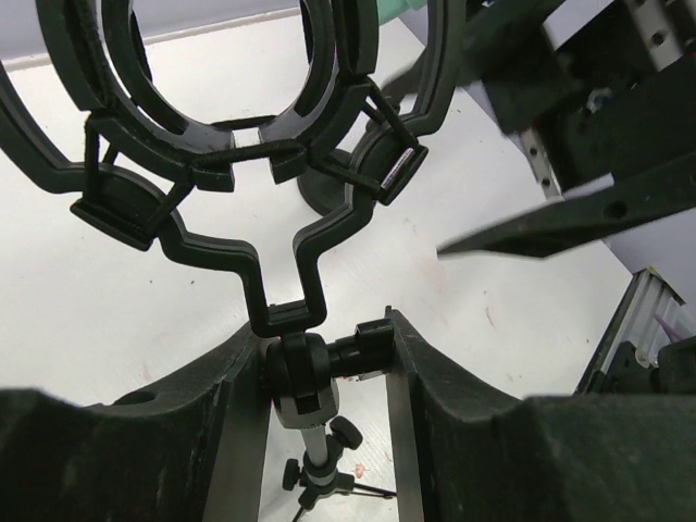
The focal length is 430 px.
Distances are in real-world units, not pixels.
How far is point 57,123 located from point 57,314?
21.1 centimetres

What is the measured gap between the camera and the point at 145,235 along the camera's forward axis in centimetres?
8.7

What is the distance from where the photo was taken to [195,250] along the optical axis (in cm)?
9.3

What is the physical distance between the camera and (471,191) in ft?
2.210

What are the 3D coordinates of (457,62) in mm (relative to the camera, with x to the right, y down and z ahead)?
(22, -43, 89)

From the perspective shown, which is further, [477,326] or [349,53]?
[477,326]

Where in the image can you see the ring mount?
(234, 140)

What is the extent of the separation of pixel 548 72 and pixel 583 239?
3.69 inches

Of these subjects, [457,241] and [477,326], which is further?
[477,326]

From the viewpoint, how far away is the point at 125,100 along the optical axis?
0.076m

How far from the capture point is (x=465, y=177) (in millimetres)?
684

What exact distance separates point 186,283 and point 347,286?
0.582 ft

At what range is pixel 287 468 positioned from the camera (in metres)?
0.319

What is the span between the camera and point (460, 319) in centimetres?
55.1

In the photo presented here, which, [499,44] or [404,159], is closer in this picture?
[404,159]

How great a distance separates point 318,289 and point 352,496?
1.186 feet

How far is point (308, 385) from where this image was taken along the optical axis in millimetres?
120

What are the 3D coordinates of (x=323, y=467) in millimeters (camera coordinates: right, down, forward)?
(-16, 119, 251)
